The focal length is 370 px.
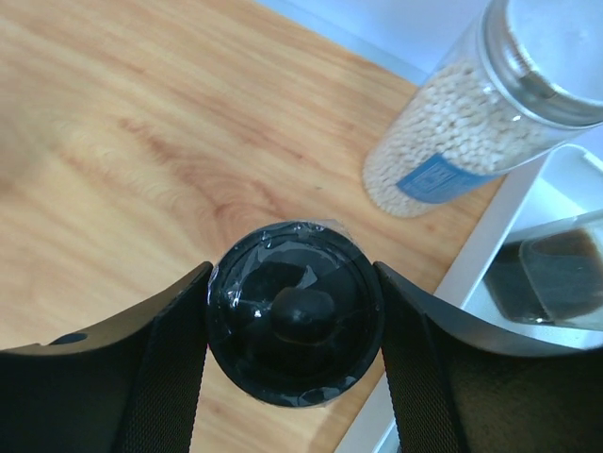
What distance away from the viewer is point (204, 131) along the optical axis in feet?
0.809

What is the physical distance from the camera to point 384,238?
0.248 metres

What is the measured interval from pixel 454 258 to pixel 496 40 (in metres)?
0.165

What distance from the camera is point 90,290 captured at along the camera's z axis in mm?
217

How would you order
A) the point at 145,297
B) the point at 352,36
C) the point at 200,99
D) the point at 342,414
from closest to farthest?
the point at 342,414, the point at 145,297, the point at 200,99, the point at 352,36

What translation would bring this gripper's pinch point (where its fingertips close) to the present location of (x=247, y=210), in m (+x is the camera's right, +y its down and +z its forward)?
(-0.032, -0.029, 0.090)

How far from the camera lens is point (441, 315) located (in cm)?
8.5

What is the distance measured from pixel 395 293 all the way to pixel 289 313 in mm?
32

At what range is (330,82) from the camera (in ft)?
0.874

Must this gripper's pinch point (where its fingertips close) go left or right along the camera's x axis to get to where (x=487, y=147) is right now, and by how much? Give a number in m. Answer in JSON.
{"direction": "right", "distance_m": 0.078}

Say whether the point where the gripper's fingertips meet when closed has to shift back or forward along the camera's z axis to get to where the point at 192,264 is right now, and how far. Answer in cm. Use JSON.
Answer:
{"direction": "forward", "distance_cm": 7.9}

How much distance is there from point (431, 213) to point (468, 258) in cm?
4.0

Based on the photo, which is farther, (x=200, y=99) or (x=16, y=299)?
(x=200, y=99)

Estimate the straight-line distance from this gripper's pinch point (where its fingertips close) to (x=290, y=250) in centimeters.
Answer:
3.8

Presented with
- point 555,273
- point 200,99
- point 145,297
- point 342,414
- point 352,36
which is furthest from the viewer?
point 352,36

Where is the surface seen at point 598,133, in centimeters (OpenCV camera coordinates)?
(21.0, -6.3, 25.1)

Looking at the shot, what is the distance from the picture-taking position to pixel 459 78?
138mm

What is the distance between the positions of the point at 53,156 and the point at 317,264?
20.8 cm

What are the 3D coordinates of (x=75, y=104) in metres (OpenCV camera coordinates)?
(-0.147, -0.080, 0.239)

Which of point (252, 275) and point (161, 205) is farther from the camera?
point (161, 205)

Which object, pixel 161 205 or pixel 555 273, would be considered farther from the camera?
pixel 161 205

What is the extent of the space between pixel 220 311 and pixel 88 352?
62mm

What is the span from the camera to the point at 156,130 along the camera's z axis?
242 mm

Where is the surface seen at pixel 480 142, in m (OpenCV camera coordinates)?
(0.074, -0.033, 0.146)

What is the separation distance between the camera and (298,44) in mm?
269

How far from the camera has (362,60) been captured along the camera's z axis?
274 millimetres

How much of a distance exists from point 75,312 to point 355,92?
235 millimetres
